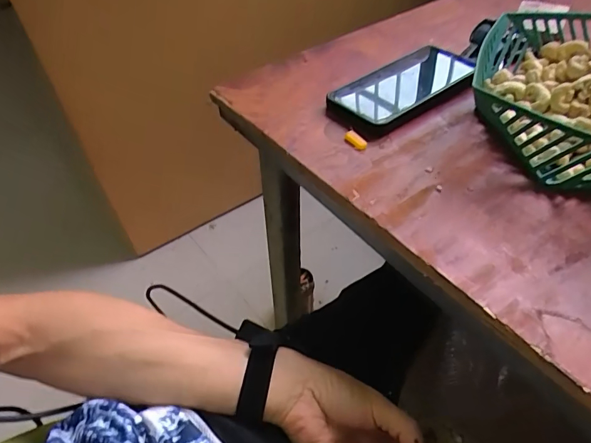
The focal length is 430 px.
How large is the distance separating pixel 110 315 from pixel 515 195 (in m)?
0.33

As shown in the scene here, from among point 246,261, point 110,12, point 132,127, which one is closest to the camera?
point 110,12

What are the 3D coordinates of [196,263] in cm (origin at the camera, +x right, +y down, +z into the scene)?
(-22.7, 9.7, 99.2)

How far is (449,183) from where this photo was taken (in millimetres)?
346

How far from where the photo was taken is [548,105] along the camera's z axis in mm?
359

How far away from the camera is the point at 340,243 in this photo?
0.98m

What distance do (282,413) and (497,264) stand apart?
197 mm

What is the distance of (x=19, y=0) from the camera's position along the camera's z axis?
1.869 feet

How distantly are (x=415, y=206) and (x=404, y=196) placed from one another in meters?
0.01

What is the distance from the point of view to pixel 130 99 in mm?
601

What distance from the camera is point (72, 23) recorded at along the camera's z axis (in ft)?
1.70

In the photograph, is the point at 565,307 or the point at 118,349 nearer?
the point at 565,307

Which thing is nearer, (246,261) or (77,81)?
(77,81)

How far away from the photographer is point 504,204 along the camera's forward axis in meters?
0.33

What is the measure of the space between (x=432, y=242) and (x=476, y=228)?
0.04 m

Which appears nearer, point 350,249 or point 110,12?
point 110,12

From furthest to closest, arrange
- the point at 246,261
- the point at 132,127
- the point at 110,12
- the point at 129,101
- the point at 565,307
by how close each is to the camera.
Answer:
1. the point at 246,261
2. the point at 132,127
3. the point at 129,101
4. the point at 110,12
5. the point at 565,307

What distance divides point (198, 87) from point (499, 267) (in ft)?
1.28

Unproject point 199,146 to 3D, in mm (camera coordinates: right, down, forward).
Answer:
(-154, -121, 690)

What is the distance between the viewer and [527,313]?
26.6 centimetres

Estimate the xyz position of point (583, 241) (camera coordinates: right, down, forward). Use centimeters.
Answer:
(20.0, 1.4, 29.9)

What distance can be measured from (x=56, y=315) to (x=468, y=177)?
34.6 cm

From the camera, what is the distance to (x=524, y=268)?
11.35 inches
